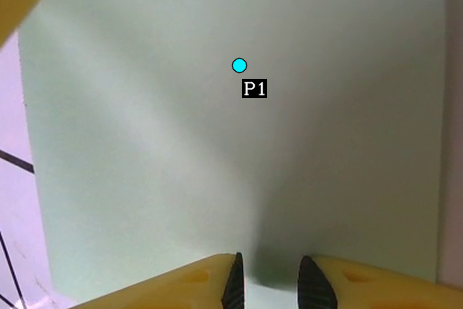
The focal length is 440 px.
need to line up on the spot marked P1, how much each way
left 0.008m and up 0.044m

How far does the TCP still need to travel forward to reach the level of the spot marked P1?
about 0.009m

